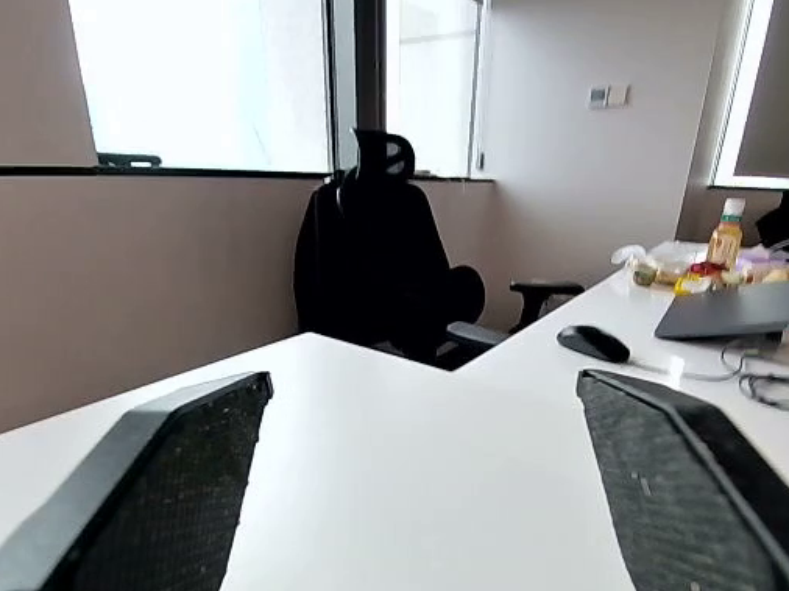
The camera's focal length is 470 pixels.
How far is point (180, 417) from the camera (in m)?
0.07
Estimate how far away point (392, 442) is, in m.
0.43
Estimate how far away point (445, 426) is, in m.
0.46
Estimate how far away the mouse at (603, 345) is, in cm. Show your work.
Real span: about 9.4 cm
Endpoints: (560, 332), (628, 353)
Span in pixels = sqrt((628 - 560)^2 + (353 - 332)^2) = 71 px
Depth = focal length * real span / span in pixels = 470 * 9.4 / 71 = 62.2 cm
